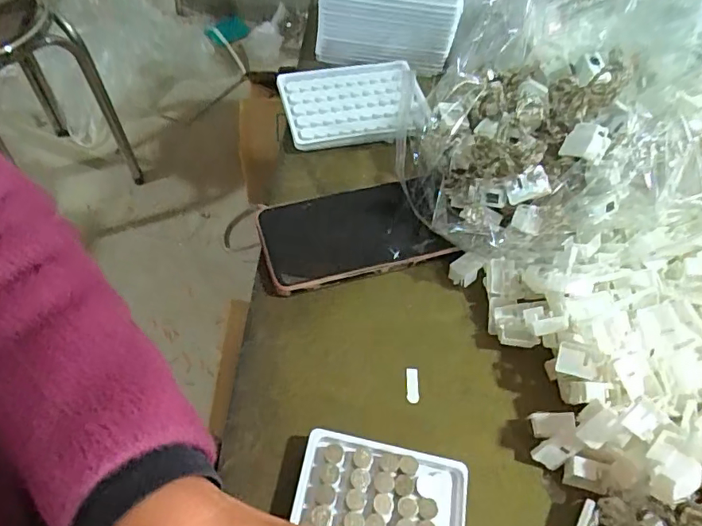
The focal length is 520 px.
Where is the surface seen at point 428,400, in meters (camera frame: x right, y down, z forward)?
(0.051, 0.091, 0.347)

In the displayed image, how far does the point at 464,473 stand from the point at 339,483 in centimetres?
7.4

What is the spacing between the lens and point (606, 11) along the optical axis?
1.614 ft

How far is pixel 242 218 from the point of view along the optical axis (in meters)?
1.293

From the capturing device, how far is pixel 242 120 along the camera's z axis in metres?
1.289

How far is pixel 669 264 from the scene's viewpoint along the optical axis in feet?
1.202

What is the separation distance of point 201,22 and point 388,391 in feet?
5.202

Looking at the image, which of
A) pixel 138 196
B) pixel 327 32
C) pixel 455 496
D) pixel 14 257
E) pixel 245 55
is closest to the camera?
pixel 14 257

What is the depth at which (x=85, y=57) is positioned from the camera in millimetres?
1018

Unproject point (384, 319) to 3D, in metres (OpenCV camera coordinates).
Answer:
(0.023, 0.041, 0.372)

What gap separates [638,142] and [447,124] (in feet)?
0.435

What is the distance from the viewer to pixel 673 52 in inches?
17.10

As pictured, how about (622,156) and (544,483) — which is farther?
(622,156)

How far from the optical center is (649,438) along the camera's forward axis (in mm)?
296

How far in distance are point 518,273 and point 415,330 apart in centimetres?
8.8

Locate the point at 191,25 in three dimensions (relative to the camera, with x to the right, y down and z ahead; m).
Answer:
(-0.491, -0.733, 1.573)

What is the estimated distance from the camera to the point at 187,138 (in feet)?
4.662

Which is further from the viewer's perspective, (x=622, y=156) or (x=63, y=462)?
(x=622, y=156)

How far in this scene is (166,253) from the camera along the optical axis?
1.285 m

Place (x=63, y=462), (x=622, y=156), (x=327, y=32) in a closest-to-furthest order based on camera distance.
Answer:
(x=63, y=462)
(x=622, y=156)
(x=327, y=32)

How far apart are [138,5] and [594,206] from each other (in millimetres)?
1446

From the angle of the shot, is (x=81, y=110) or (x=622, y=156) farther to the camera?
(x=81, y=110)

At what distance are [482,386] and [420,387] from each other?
0.043m
